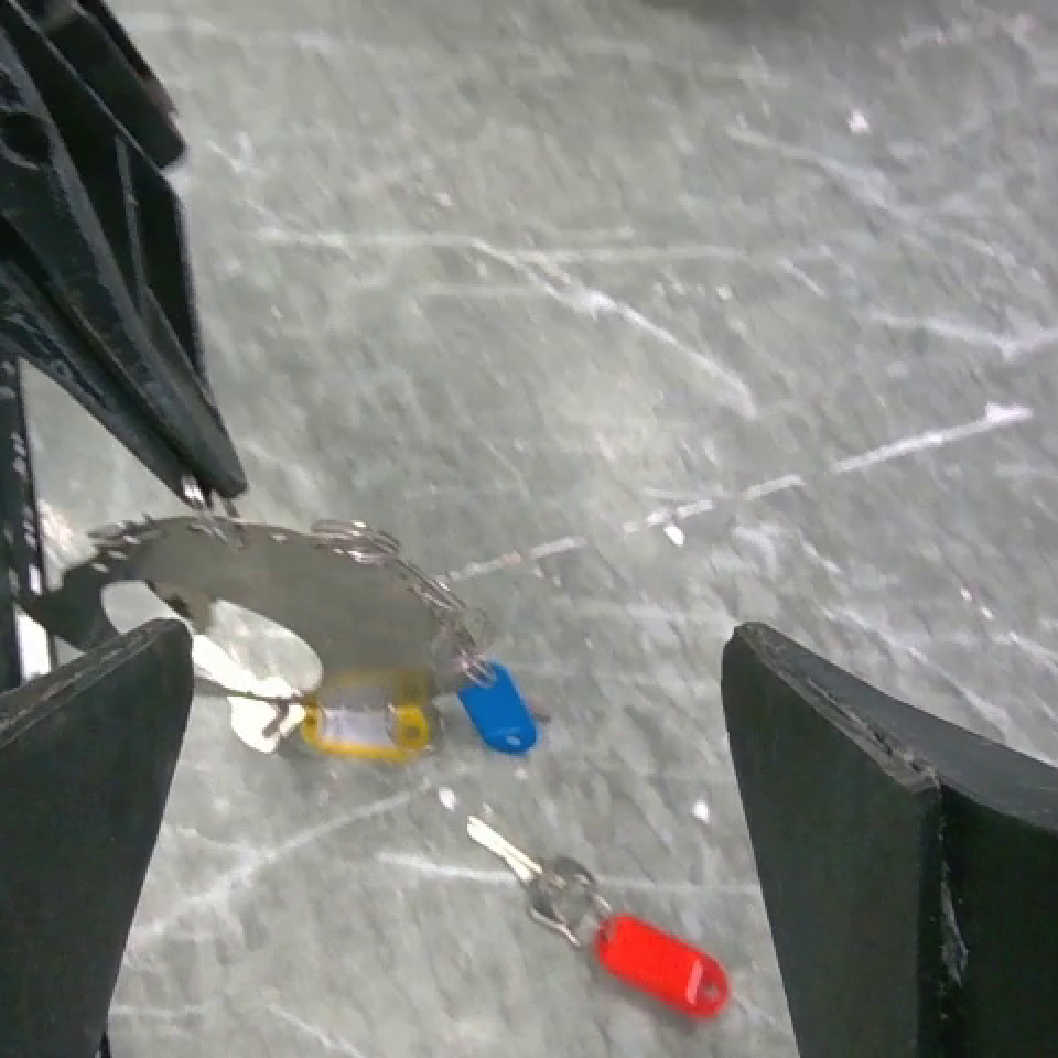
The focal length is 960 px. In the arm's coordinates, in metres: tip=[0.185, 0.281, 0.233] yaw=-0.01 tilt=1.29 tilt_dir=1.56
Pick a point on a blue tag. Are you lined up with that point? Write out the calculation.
Blue tag: at (505, 706)
Spot straight below the gripper: (477, 820)
Error right in the image ≈ 0.011 m
Error up in the image ≈ 0.039 m
Image right, in the arm's axes = (cos(yaw), sin(yaw)) = (cos(-0.01), sin(-0.01)) = (1.000, -0.010)
Image up, in the arm's axes = (-sin(yaw), cos(yaw)) = (0.010, 1.000)
Move = error right * image right + error up * image up = 0.011 * (1.000, -0.010) + 0.039 * (0.010, 1.000) = (0.011, 0.039) m
New position = tip + move = (0.185, 0.281) + (0.011, 0.039) = (0.196, 0.320) m
Distance to move = sqrt(0.011^2 + 0.039^2) = 0.041 m
Lined up (within 0.02 m)? 0.041 >= 0.02, so no
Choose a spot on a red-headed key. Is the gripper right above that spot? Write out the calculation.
Red-headed key: at (642, 953)
Spot straight below the gripper: (477, 820)
Error right in the image ≈ 0.057 m
Error up in the image ≈ -0.045 m
Image right, in the arm's axes = (cos(yaw), sin(yaw)) = (cos(-0.01), sin(-0.01)) = (1.000, -0.010)
Image up, in the arm's axes = (-sin(yaw), cos(yaw)) = (0.010, 1.000)
Move = error right * image right + error up * image up = 0.057 * (1.000, -0.010) + (-0.045) * (0.010, 1.000) = (0.057, -0.046) m
New position = tip + move = (0.185, 0.281) + (0.057, -0.046) = (0.242, 0.235) m
Distance to move = sqrt(0.057^2 + (-0.046)^2) = 0.073 m
Lined up (within 0.02 m)? 0.073 >= 0.02, so no
